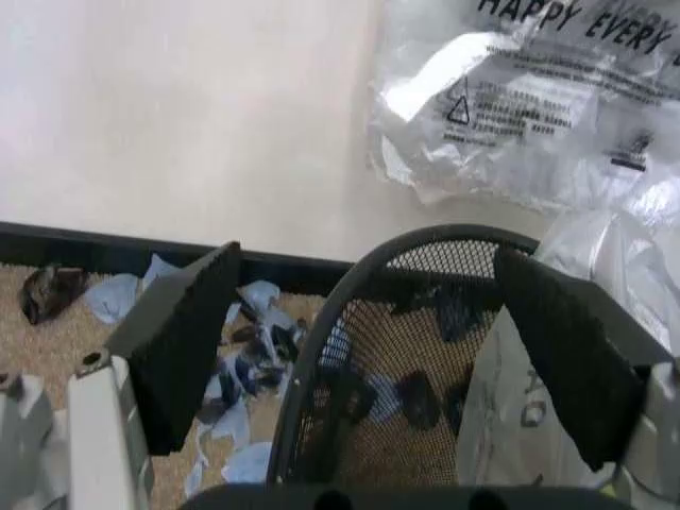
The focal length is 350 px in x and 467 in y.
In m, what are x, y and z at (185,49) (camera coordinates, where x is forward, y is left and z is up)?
(0.305, 0.137, 0.140)

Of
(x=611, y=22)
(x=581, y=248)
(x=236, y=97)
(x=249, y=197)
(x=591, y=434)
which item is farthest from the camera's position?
(x=249, y=197)

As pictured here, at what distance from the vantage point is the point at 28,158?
350 mm

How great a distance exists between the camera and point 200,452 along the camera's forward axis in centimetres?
35.2

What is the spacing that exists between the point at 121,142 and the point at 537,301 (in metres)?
0.39

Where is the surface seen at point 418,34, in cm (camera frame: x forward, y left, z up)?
(25.3, -5.8, 12.4)

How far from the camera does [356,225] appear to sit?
16.92 inches

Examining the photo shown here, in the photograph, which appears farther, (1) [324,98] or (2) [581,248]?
(1) [324,98]

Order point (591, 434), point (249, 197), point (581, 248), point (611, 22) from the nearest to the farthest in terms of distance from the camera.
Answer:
point (591, 434) → point (581, 248) → point (611, 22) → point (249, 197)

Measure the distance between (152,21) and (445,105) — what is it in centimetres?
25.2

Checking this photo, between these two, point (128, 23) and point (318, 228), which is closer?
point (128, 23)

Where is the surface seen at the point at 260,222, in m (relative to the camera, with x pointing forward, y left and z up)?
(0.416, 0.094, 0.033)

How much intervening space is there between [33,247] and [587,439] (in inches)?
21.14

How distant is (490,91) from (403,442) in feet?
0.98

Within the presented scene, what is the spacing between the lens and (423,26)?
0.823 ft

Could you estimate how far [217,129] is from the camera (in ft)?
1.14

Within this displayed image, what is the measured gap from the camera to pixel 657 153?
1.046ft

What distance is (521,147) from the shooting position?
29.2cm

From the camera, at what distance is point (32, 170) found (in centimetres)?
35.7

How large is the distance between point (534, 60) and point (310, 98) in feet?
0.63

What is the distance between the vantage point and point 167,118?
0.34 metres

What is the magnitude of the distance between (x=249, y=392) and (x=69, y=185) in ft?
0.85

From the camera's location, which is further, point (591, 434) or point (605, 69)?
point (605, 69)
